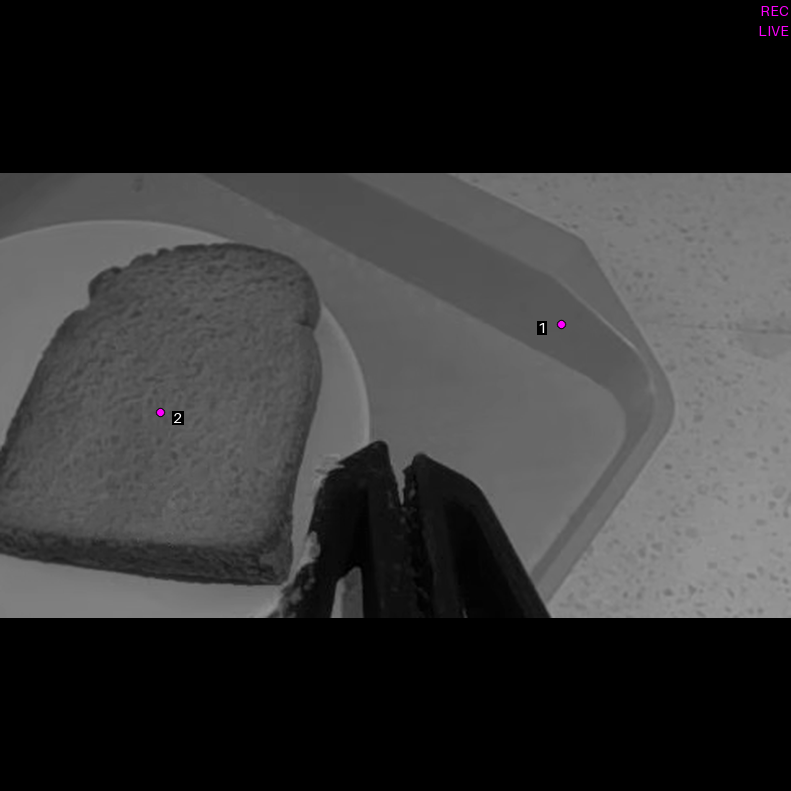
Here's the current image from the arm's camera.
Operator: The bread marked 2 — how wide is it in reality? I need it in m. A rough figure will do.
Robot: 0.10 metres wide.
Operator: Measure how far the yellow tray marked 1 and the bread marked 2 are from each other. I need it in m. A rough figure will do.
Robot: The distance is about 0.16 metres.
